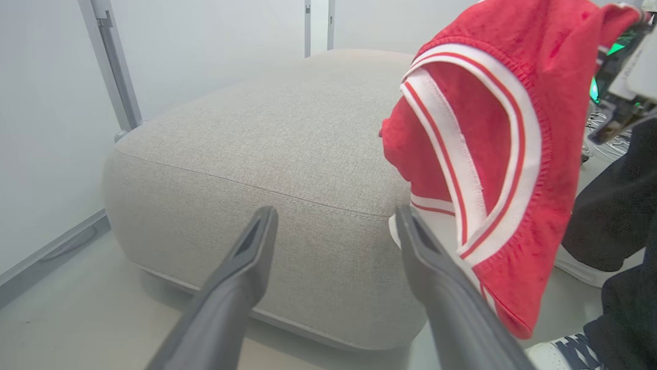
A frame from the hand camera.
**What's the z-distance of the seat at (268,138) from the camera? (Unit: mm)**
The distance from the camera to the seat at (268,138) is 426 millimeters.

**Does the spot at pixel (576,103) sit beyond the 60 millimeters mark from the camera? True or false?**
True.

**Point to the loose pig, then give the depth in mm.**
I don't see a loose pig.

